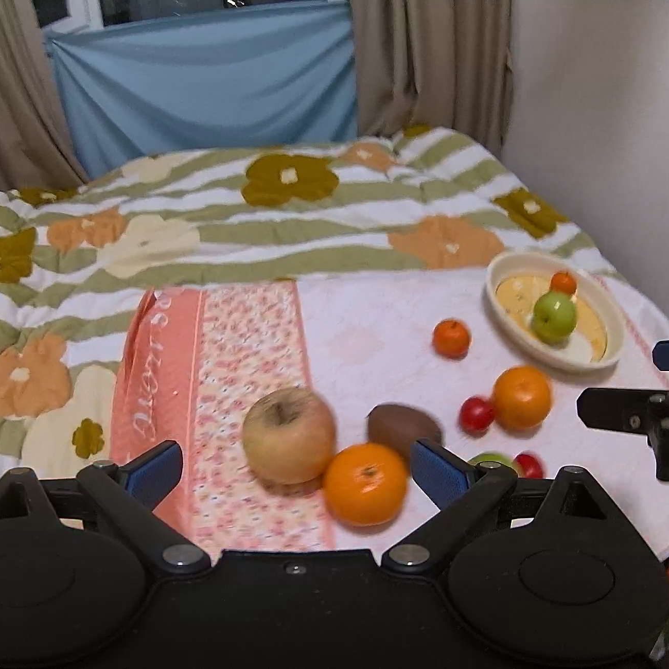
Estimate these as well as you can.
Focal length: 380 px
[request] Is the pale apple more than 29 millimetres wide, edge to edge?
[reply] Yes
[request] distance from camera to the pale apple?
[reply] 256 millimetres
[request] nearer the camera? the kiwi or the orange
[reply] The orange
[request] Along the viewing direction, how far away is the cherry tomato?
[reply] 259 millimetres
